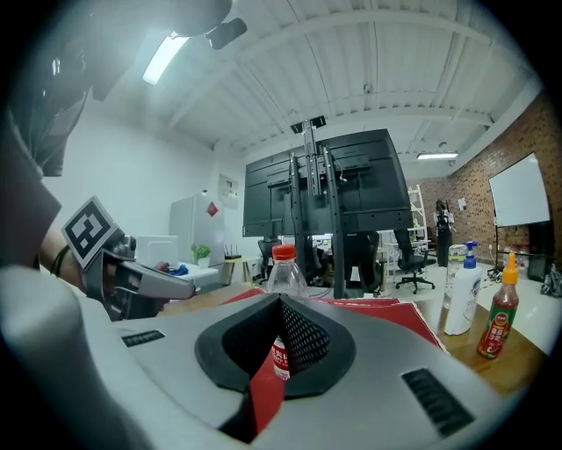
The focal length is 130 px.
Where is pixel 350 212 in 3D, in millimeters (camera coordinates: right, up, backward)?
(426, 77, -733)

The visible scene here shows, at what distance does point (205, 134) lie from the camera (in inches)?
82.01

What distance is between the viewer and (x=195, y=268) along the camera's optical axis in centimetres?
98.9

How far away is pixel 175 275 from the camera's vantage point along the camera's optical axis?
71.2cm

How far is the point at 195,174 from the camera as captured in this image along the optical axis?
1994 mm

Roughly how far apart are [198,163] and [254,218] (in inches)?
74.73

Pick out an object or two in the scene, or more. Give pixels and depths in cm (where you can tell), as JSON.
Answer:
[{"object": "red diamond-shaped sign", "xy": [212, 208], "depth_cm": 164.8}, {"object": "sauce bottle", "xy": [497, 321]}, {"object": "white fridge", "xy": [198, 231], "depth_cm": 139.7}, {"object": "upright clear bottle", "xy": [282, 286]}]

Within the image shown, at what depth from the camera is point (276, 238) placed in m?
2.780

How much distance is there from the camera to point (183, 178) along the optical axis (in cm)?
181.4

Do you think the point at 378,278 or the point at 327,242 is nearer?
the point at 378,278

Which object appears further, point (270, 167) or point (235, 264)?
point (235, 264)

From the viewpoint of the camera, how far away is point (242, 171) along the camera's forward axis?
2.866 metres

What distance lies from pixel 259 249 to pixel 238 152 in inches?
92.67

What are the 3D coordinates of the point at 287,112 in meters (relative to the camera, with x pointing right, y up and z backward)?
(0.137, 1.933, -1.858)

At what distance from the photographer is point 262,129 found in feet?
7.386

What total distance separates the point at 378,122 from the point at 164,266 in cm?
364.6

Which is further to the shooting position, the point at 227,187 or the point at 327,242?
the point at 327,242

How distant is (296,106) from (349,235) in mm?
2160
